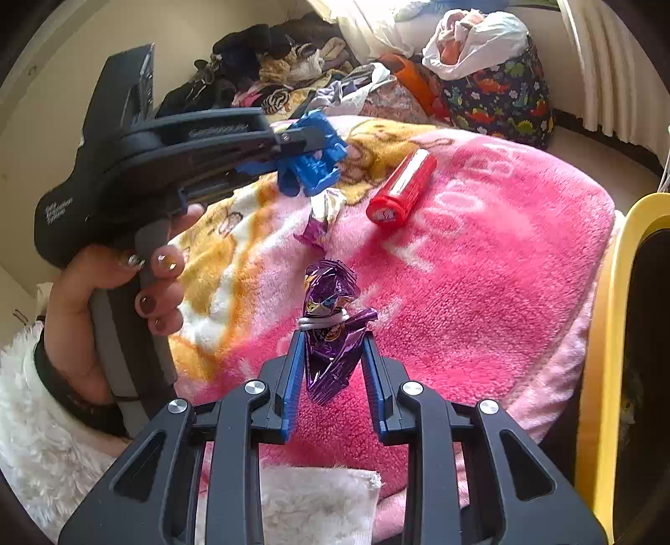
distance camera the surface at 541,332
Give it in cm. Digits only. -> 11.2
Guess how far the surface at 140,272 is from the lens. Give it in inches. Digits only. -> 3.9
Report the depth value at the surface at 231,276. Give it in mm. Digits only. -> 259
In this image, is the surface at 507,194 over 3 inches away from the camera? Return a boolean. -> true
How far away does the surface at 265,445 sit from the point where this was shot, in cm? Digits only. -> 13.8
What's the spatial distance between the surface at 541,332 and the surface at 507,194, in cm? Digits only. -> 11.5
